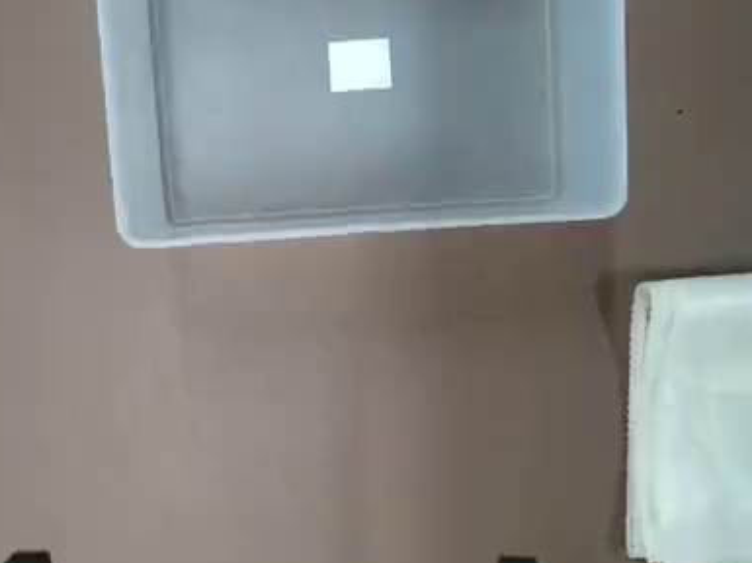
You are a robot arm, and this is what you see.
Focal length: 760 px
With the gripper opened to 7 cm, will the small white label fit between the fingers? Yes
